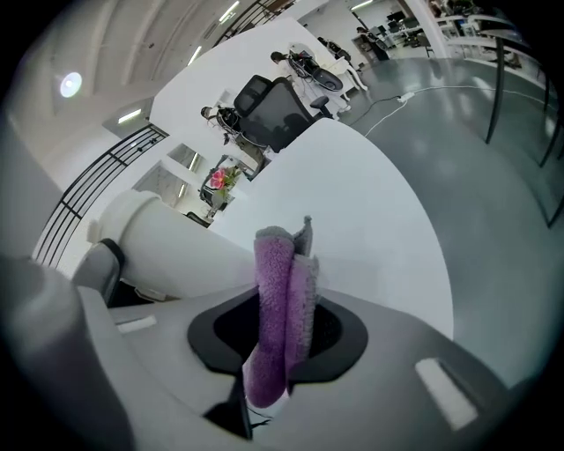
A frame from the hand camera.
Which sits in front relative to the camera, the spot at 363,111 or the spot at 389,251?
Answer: spot at 389,251
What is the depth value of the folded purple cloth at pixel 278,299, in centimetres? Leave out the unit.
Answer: 8
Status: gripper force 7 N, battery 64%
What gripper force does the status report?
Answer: 7 N
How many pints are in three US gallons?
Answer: 24 pints
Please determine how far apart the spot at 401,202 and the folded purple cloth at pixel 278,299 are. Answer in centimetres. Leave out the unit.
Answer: 14
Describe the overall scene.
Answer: A gripper holds a folded purple cloth over a white table, seen through a wide fisheye lens that tilts the view. Behind it is a bright, open office-like room with a grey floor, an office chair, some flowers and a few people. Bright lights hang from the ceiling and a cable runs across the floor.
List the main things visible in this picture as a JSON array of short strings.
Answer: ["purple cloth", "gripper", "white table", "office chair", "flowers", "black railing", "ceiling lights", "people", "cable on the floor"]
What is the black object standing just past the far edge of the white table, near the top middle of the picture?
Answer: An office chair
